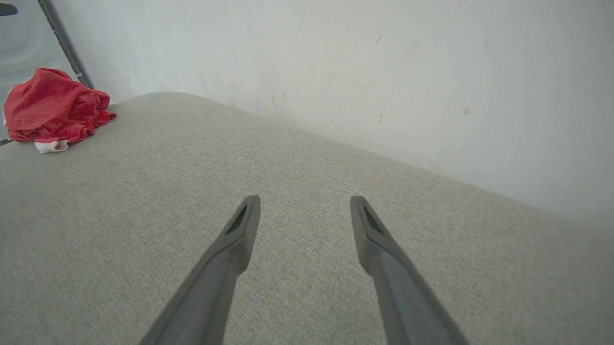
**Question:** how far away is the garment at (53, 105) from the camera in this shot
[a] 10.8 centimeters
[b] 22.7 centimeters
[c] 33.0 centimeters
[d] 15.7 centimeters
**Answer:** [c]

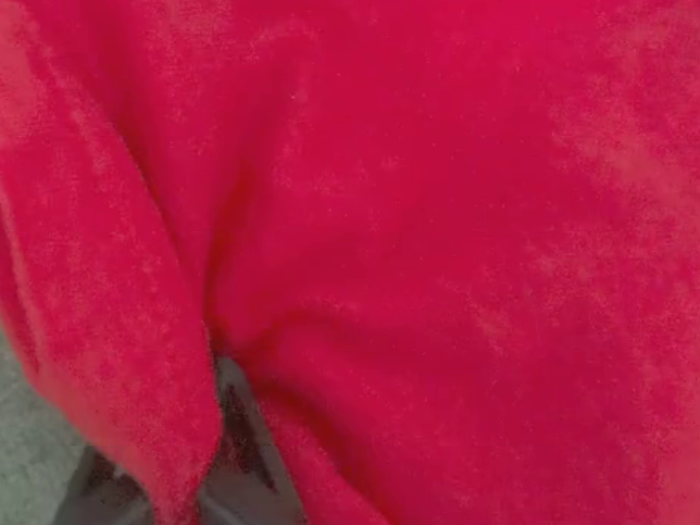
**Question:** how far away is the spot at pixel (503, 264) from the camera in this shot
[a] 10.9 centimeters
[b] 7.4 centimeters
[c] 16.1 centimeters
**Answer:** [a]

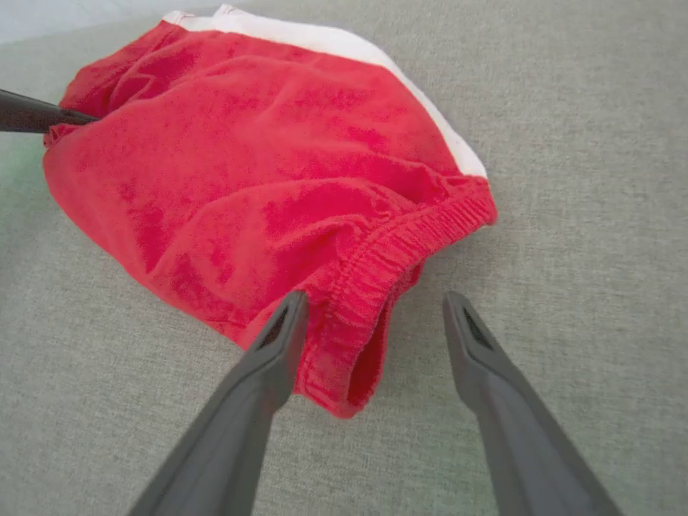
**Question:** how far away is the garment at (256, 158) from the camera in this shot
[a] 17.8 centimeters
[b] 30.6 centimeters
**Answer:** [a]

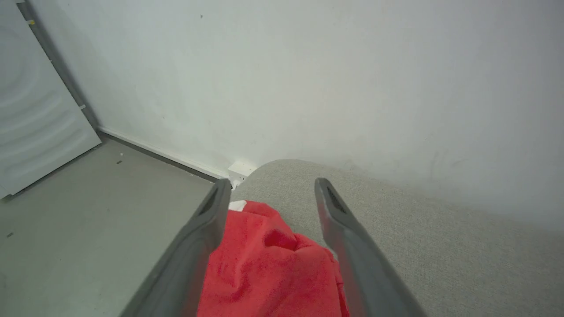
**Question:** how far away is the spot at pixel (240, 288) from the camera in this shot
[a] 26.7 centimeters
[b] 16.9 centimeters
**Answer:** [b]

